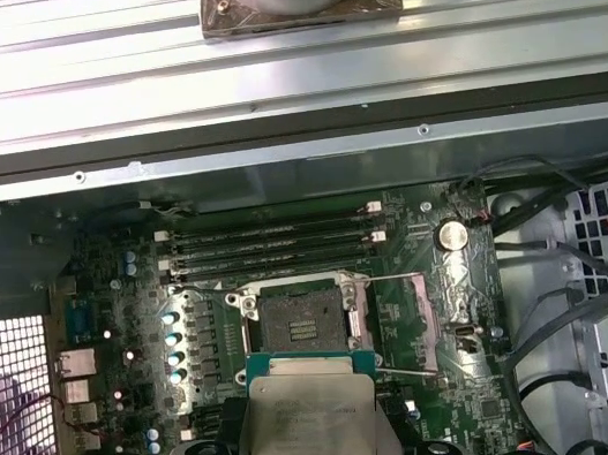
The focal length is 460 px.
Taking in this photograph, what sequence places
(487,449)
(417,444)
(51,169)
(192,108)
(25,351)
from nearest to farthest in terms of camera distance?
(417,444) → (51,169) → (25,351) → (487,449) → (192,108)

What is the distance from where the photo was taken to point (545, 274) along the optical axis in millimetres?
342

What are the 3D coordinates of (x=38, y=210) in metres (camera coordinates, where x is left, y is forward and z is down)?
(0.142, 0.238, -0.009)

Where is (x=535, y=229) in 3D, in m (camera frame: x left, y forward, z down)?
(-0.174, 0.349, 0.002)

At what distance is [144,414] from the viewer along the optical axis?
31.0 cm

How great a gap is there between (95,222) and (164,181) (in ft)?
0.45

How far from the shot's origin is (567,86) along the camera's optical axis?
18.6 centimetres

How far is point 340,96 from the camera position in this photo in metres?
0.36

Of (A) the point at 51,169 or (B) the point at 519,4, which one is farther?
(B) the point at 519,4

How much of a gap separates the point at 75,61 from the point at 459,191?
0.31 m

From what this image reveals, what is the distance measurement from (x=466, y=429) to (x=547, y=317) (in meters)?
0.10

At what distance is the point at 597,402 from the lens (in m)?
0.33

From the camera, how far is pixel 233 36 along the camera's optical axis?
14.47 inches

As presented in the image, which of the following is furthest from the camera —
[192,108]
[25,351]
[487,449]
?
[192,108]

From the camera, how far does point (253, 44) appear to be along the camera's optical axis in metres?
0.37

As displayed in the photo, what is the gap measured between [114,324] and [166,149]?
0.615 ft

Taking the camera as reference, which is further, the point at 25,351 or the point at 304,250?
the point at 304,250

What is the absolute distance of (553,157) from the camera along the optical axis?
311 millimetres

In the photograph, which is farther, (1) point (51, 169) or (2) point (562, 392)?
(2) point (562, 392)

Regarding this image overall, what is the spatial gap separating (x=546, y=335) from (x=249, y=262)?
0.19m

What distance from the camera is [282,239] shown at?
32.5 centimetres

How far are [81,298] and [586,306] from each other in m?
0.32

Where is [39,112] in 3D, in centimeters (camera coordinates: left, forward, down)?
(21.0, 35.5, -9.2)
